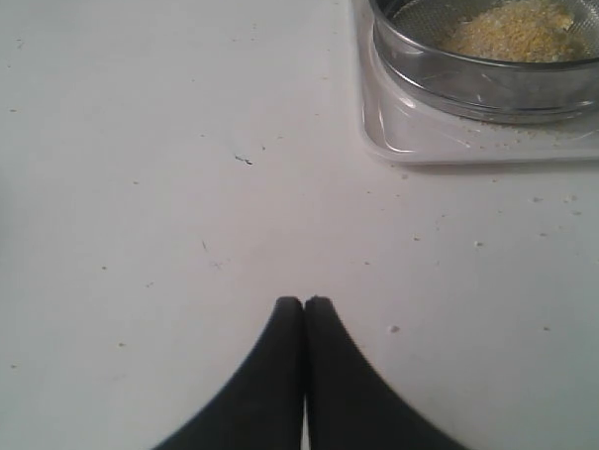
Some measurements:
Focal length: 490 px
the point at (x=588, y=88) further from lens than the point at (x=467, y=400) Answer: Yes.
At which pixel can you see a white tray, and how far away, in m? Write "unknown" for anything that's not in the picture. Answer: (x=426, y=145), 0.31m
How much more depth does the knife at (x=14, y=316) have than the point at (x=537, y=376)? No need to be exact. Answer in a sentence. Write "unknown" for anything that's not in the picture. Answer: unknown
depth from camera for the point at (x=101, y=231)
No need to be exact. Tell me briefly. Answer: Approximately 0.28m.
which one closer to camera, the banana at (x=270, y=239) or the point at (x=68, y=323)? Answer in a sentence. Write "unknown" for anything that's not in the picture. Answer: unknown
